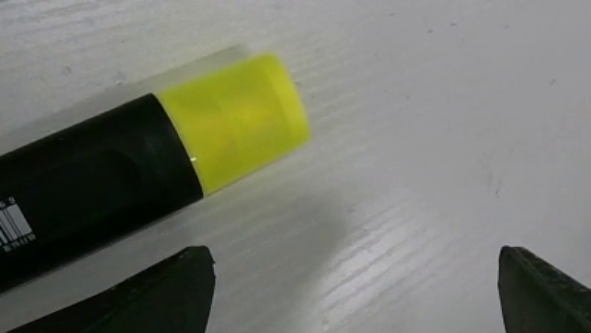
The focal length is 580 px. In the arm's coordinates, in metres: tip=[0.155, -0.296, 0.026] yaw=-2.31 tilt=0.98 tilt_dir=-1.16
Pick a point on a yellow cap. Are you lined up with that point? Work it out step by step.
Yellow cap: at (238, 119)
Where the gripper would land if lowered vertically: (314, 250)
Gap right in the image ~ -0.027 m
Gap up in the image ~ 0.035 m
Image right, in the arm's axes = (cos(yaw), sin(yaw)) = (cos(-2.31), sin(-2.31)) = (-0.674, -0.739)
Image up, in the arm's axes = (-sin(yaw), cos(yaw)) = (0.739, -0.674)
Move = gap right * image right + gap up * image up = -0.027 * (-0.674, -0.739) + 0.035 * (0.739, -0.674) = (0.044, -0.004) m
Target = tip + move = (0.155, -0.296) + (0.044, -0.004) = (0.199, -0.300) m
Distance to move = sqrt(0.044**2 + (-0.004)**2) = 0.044 m
Lined up (within 0.02 m)? 0.044 >= 0.02, so no
